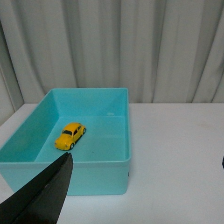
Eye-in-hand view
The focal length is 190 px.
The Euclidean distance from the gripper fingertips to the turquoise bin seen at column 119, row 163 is 20.5 cm.
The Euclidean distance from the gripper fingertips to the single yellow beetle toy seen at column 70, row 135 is 39.5 cm.
